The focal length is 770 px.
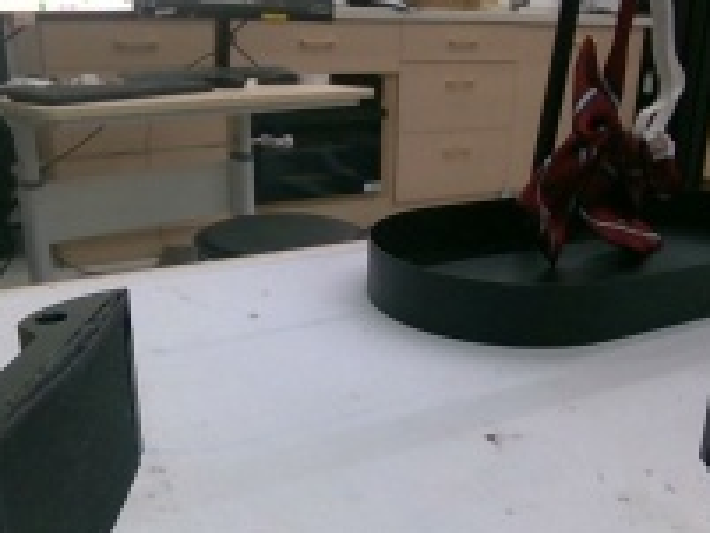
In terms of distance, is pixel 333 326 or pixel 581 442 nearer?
pixel 581 442

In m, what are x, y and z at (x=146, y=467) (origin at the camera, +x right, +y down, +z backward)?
(-0.071, 0.069, -0.258)

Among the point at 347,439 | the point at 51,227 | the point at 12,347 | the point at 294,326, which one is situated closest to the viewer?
the point at 347,439

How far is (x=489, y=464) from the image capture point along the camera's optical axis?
269mm

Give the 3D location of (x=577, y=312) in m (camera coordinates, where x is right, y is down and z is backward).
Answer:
(0.106, 0.022, -0.368)

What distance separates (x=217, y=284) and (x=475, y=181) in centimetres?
221.9

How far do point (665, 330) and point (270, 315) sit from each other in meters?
0.213

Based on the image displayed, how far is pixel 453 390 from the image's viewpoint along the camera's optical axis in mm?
329

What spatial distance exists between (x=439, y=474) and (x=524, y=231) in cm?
31.9

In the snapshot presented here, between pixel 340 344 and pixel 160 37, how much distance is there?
1699 mm

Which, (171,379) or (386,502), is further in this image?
(171,379)

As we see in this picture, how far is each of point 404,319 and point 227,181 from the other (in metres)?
1.701

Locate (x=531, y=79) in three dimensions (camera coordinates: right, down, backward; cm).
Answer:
(59.8, -63.3, -263.9)

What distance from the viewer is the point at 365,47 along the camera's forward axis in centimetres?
228.2

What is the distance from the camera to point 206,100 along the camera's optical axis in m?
1.433

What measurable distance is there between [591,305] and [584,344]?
0.089ft

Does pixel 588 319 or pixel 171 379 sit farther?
pixel 588 319

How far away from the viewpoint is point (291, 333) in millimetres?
390

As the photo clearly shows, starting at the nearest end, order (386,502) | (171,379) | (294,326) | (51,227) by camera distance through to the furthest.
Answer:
1. (386,502)
2. (171,379)
3. (294,326)
4. (51,227)

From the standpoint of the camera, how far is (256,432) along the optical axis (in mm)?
287

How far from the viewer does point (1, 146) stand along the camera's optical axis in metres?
2.326

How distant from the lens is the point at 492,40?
8.254 ft

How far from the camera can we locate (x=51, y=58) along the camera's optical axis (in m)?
1.779
